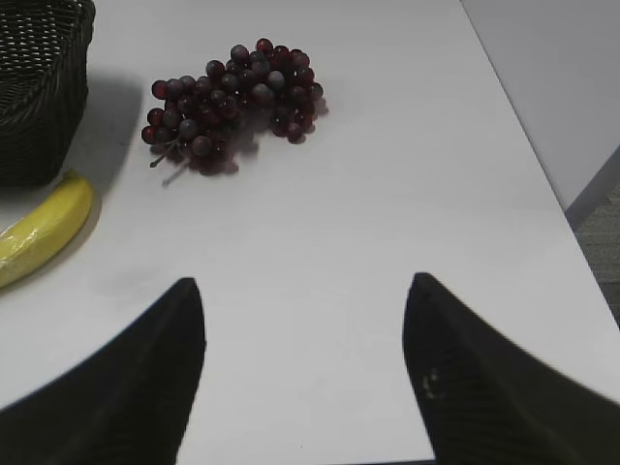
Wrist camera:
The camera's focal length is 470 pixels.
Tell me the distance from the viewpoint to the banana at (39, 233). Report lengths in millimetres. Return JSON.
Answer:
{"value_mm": 356}
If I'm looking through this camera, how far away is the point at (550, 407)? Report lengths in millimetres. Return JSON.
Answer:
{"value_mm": 68}
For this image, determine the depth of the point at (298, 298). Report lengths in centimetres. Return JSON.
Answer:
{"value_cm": 36.6}
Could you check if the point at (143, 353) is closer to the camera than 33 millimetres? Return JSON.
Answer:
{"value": false}
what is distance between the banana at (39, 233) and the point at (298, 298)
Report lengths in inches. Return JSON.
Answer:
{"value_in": 7.8}
